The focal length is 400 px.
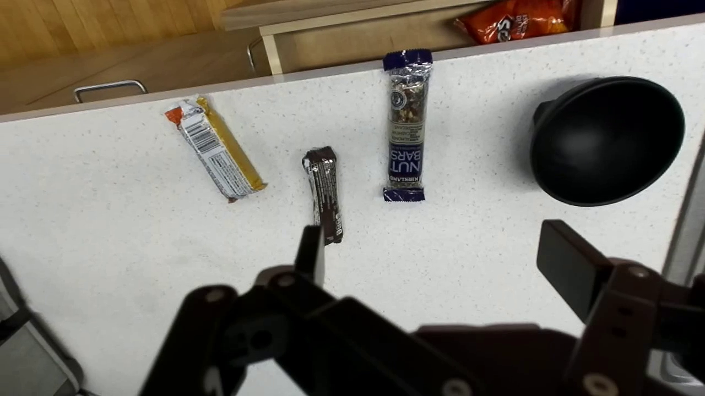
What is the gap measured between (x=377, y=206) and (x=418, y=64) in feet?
0.56

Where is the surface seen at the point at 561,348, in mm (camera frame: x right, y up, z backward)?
(44, -34, -87)

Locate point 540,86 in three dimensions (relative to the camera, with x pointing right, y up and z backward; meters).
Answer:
(0.176, 0.103, -0.386)

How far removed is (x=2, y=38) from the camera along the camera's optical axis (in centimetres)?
126.7

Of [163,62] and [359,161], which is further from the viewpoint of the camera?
[163,62]

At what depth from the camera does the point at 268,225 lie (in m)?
0.50

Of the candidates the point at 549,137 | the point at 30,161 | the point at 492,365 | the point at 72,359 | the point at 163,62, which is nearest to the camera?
the point at 492,365

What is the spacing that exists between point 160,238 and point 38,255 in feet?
0.62

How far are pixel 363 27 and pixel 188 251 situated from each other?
14.63 inches

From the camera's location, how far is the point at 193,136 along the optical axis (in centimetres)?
41.3

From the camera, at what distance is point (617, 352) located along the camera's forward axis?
7.6 centimetres

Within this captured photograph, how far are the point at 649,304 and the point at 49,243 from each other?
0.66 meters

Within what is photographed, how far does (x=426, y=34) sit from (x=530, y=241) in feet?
0.94

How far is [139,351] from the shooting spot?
659 mm

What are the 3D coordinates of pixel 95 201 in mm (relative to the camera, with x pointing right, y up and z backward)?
(-326, -10, -502)

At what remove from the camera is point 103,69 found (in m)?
0.86

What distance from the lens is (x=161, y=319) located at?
611 millimetres

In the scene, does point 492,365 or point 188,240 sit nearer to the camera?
point 492,365

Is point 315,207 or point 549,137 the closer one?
point 549,137

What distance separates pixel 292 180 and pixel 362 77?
144 millimetres

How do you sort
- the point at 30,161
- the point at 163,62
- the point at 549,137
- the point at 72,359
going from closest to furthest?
1. the point at 549,137
2. the point at 30,161
3. the point at 72,359
4. the point at 163,62

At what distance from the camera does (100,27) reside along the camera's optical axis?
1.23 m

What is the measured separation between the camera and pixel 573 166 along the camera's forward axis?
15.54 inches
